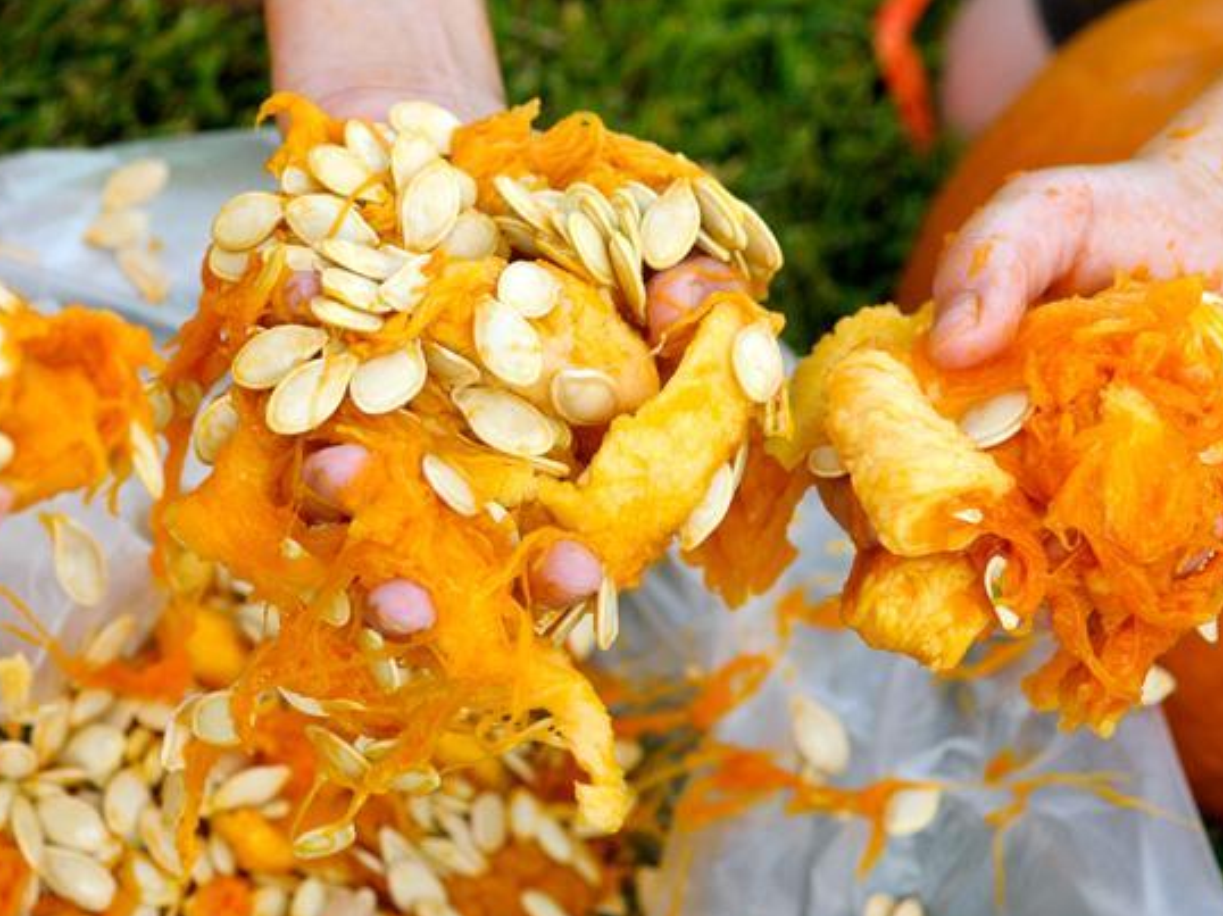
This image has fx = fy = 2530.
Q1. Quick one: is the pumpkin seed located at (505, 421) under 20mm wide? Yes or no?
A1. yes

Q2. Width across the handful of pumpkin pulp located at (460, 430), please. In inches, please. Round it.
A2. 4in, roughly.

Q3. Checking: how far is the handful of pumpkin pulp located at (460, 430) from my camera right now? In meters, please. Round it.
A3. Approximately 0.45m.

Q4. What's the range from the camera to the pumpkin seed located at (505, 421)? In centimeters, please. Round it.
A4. The pumpkin seed located at (505, 421) sits about 44cm away.

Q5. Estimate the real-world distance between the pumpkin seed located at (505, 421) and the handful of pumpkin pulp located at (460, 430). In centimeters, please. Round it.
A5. About 1cm apart.

